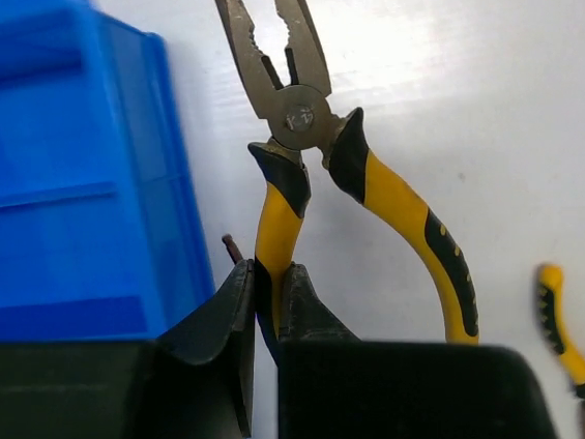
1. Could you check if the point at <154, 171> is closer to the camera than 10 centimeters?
Nope.
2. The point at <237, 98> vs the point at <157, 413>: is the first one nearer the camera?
Nope.
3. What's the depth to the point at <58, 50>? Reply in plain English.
The depth is 22.3 centimeters.
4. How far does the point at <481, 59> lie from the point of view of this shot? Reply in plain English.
I'd say 23.3 centimeters.
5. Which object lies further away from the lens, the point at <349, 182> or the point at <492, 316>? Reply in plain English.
That's the point at <492, 316>.
